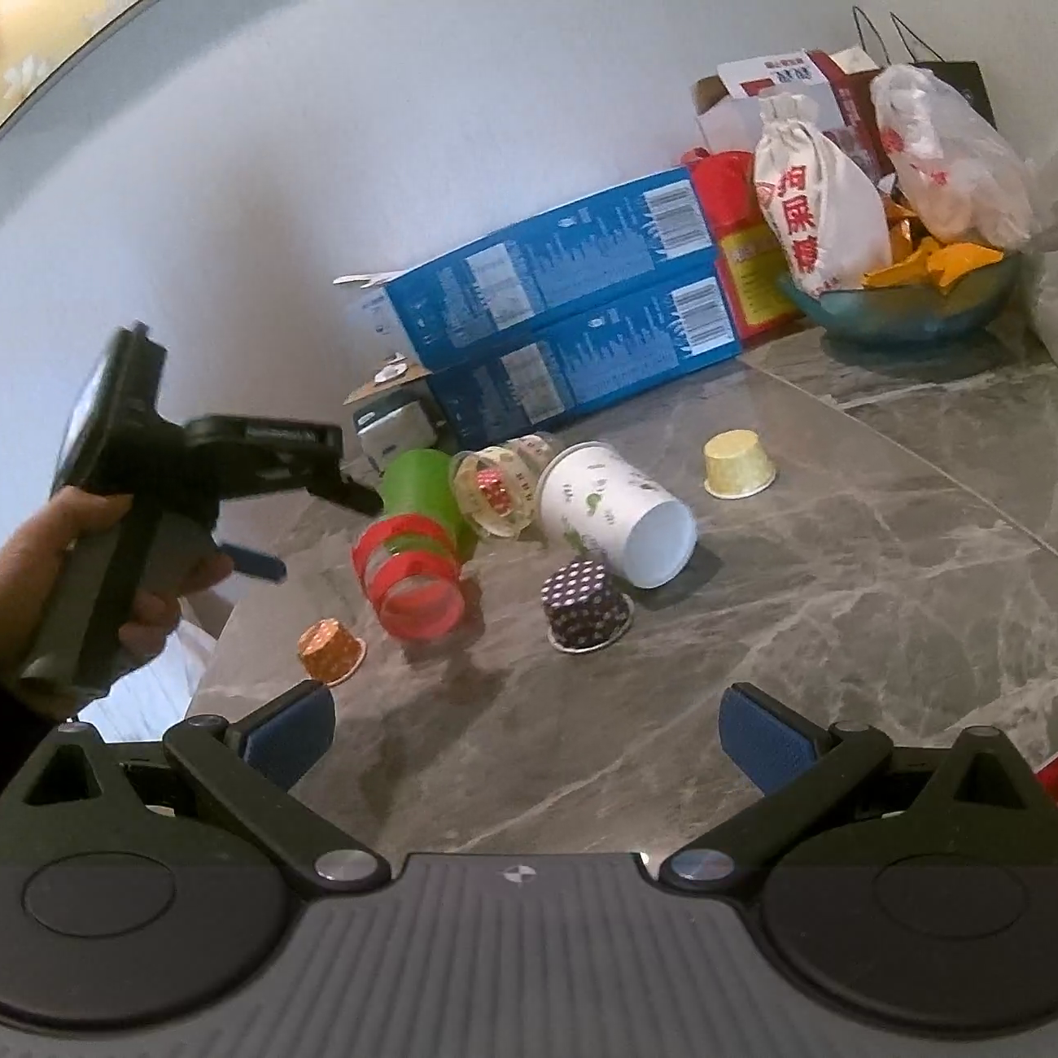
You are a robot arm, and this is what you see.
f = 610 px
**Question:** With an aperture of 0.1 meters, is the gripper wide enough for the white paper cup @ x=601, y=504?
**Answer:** yep

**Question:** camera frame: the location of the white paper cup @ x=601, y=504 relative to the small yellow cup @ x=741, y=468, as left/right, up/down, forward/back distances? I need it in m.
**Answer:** left: 0.094 meters / down: 0.026 meters / back: 0.037 meters

